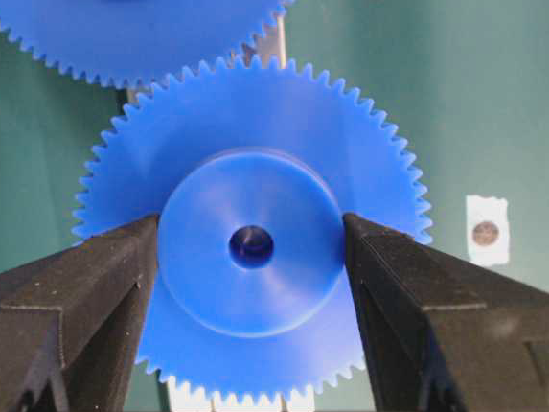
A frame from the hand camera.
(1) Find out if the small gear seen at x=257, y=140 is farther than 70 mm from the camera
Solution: yep
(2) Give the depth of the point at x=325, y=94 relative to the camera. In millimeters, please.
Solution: 162 mm
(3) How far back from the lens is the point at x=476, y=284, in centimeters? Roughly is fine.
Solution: 10 cm
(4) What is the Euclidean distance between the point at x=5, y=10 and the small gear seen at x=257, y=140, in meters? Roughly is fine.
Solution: 0.09 m
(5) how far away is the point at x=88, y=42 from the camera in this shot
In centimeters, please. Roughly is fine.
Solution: 18 cm
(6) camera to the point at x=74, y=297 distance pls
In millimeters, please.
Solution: 102 mm
